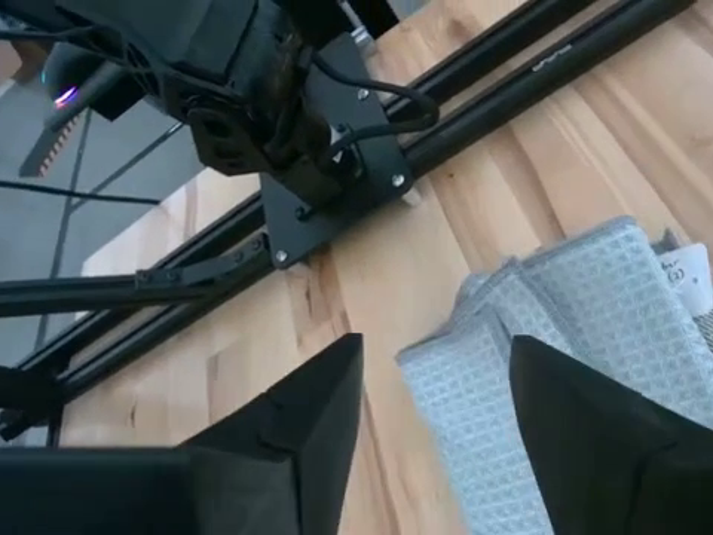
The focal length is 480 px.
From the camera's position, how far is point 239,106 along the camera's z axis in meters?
0.271

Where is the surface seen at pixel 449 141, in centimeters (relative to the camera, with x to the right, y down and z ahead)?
(6.7, -9.0, 34.2)

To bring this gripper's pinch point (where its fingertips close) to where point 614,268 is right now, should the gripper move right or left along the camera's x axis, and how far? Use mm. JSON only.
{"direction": "right", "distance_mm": 104}

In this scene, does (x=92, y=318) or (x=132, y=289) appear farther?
(x=92, y=318)

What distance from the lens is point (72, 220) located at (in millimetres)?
2614

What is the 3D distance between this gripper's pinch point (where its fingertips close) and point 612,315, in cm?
15.3

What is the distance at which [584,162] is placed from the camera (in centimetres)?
28.7

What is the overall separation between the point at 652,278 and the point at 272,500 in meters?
0.218

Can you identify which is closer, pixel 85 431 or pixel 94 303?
pixel 94 303

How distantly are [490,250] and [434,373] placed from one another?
89mm

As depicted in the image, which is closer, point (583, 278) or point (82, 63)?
point (583, 278)

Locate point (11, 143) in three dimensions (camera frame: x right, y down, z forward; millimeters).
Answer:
(-2542, -919, 3809)

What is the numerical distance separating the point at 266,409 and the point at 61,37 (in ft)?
0.938

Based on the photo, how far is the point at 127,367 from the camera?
1.545ft

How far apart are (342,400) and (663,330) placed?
7.41 inches

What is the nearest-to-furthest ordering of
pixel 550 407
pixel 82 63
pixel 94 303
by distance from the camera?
pixel 550 407 < pixel 94 303 < pixel 82 63

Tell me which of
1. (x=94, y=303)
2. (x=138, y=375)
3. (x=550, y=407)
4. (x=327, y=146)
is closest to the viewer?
(x=550, y=407)

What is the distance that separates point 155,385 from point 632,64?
17.44 inches

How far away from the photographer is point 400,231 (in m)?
0.348

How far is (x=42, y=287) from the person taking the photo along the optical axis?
37.7 cm

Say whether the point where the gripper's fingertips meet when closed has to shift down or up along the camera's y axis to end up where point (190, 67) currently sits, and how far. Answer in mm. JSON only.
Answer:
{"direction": "up", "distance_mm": 121}

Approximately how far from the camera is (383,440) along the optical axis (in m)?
0.287

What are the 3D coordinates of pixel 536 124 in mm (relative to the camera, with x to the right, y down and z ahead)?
(122, -97, 319)

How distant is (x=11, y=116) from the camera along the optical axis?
13.203 ft

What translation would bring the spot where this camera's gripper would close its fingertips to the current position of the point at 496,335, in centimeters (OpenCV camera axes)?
(5.3, 1.6, 13.9)

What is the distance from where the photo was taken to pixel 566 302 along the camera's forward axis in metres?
0.235

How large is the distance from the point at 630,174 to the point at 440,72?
0.169 meters
